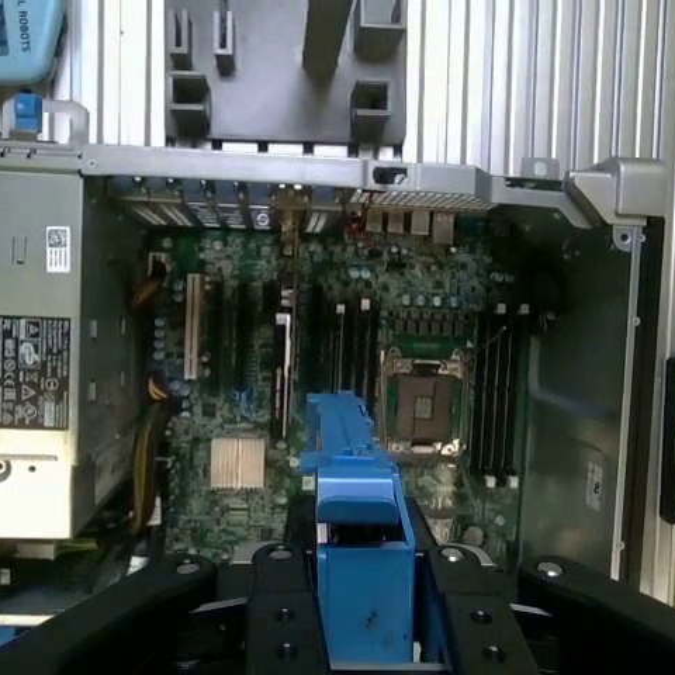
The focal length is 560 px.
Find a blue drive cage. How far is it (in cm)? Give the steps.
Pixel: (366, 540)
Opposite edges: (318, 533), (410, 521)
Span in the image = √((410 - 318)² + (533 - 521)²) = 93 px
Real span ≈ 2.0 cm
Distance from the camera = focal length · real span / span in the image = 560 · 2.0 / 93 = 12.0 cm
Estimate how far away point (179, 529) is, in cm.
47.1
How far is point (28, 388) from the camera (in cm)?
31.2
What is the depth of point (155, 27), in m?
0.460
